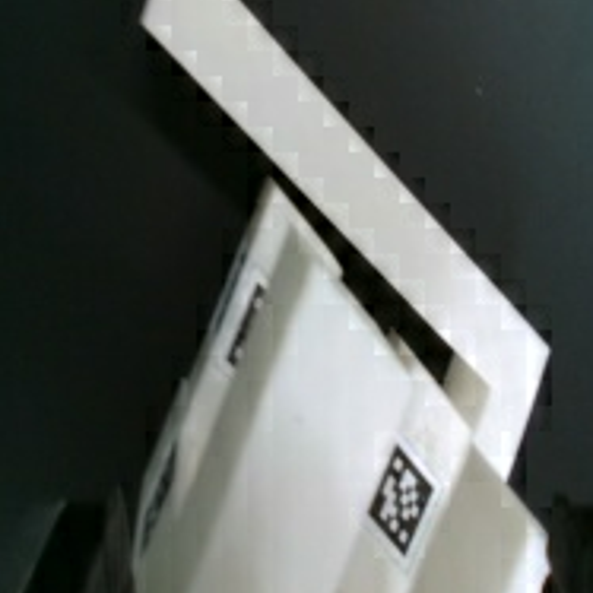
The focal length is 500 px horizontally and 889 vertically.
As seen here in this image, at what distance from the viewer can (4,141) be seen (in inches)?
7.43

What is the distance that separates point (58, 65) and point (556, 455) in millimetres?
247

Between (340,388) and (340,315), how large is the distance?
0.40 inches

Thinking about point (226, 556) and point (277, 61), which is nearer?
point (226, 556)

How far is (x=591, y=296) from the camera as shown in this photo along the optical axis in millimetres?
243

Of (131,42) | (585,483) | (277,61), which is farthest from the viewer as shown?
(585,483)

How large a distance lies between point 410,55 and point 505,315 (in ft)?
0.237

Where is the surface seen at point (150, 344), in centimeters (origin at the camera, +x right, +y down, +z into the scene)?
(-6.0, 1.1, 20.9)

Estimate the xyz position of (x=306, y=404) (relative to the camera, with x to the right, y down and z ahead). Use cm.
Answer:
(0.2, 1.4, 11.7)

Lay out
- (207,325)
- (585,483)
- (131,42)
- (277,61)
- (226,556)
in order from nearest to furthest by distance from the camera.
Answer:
(226,556), (277,61), (131,42), (207,325), (585,483)

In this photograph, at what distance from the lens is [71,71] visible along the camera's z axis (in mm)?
189

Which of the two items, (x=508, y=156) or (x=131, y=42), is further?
(x=508, y=156)

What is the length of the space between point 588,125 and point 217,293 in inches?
6.90

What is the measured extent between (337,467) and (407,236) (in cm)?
8.3

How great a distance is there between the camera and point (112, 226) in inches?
7.86

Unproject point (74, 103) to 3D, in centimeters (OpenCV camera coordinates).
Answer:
(-8.4, -4.1, 19.1)

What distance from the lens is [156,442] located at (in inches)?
8.41

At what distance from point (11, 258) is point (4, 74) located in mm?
39

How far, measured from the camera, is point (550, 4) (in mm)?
219

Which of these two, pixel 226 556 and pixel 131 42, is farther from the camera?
pixel 131 42

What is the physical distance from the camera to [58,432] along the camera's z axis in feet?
0.680

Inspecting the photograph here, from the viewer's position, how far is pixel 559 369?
0.245 m

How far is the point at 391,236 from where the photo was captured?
188 mm
